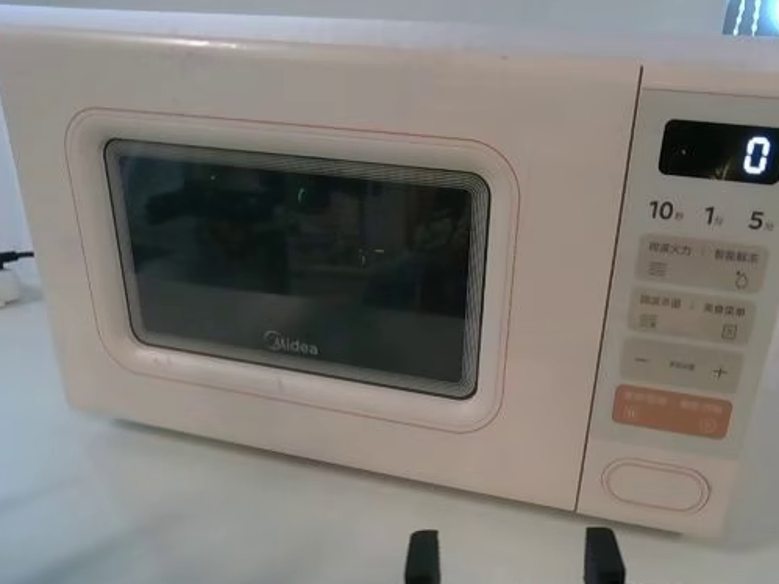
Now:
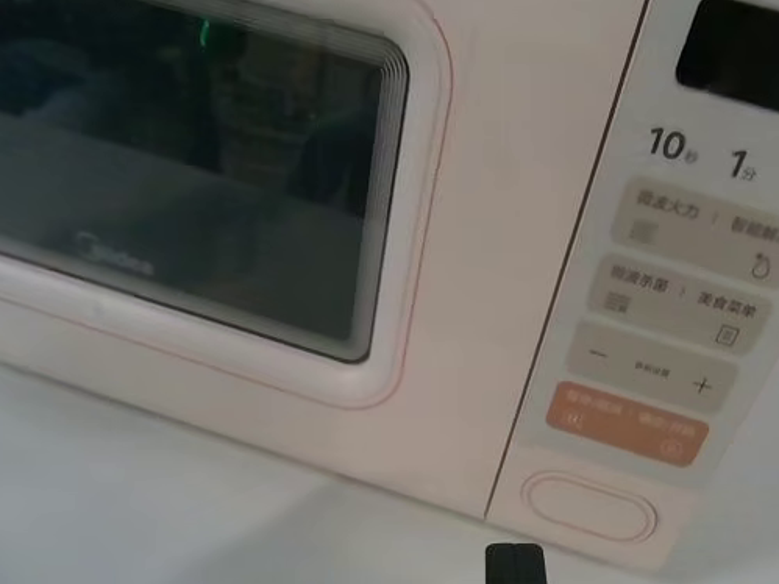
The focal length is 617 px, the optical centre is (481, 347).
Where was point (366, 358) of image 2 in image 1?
[475, 392]
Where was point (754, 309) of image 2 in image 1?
[744, 310]
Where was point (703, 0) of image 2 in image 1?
[667, 123]
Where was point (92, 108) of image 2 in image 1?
[281, 245]
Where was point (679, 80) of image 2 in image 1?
[662, 171]
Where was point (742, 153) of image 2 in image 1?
[711, 209]
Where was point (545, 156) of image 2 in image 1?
[584, 230]
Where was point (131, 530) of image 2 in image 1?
[317, 538]
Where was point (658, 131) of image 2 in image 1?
[654, 203]
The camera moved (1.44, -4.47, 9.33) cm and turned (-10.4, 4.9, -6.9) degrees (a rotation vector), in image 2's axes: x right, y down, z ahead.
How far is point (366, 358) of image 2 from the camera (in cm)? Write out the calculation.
Match in image 1: (475, 392)
Lens distortion: small
Without the rotation = (475, 392) rotated by (10.4, -4.9, 6.9) degrees = (423, 276)
Parallax in y = 276 − 358 = -82 px
Pixels from centre = 276 − 347 = -71 px
Depth = (focal length × move down − pixels from centre × move ahead) / parallax = (617 × (-4.47) − (-71) × 9.33) / (-82) = (-2757.99 − (-662.43)) / (-82) = -2095.56 / (-82) = 25.6 cm
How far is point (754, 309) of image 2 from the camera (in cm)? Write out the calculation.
Match in image 1: (744, 310)
Lens distortion: small
Without the rotation = (744, 310) rotated by (10.4, -4.9, 6.9) degrees = (698, 227)
Parallax in y = 227 − 309 = -82 px
Pixels from centre = 227 − 347 = -120 px
Depth = (focal length × move down − pixels from centre × move ahead) / parallax = (617 × (-4.47) − (-120) × 9.33) / (-82) = (-2757.99 − (-1119.6)) / (-82) = -1638.39 / (-82) = 20.0 cm
